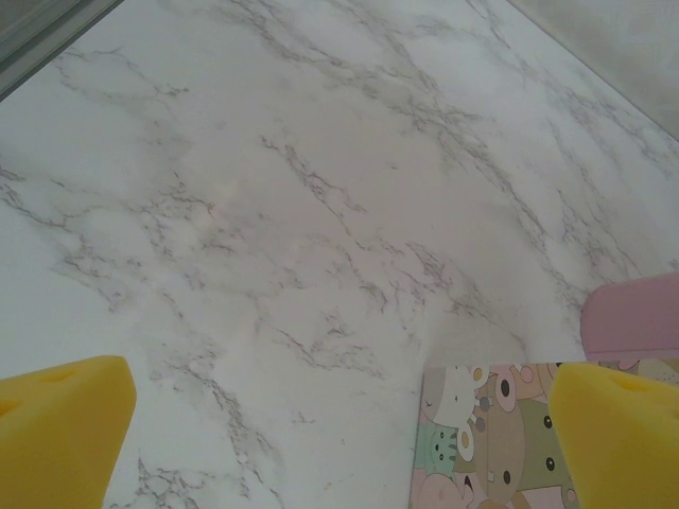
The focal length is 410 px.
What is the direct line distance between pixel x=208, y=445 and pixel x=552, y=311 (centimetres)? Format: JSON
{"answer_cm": 29.8}
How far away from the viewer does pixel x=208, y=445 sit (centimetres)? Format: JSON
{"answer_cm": 24.8}
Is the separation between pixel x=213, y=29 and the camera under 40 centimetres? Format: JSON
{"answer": true}
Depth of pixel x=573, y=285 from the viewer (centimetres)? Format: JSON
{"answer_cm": 37.8}
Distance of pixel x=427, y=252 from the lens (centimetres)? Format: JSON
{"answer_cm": 33.5}
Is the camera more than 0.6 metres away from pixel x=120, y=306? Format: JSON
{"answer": false}
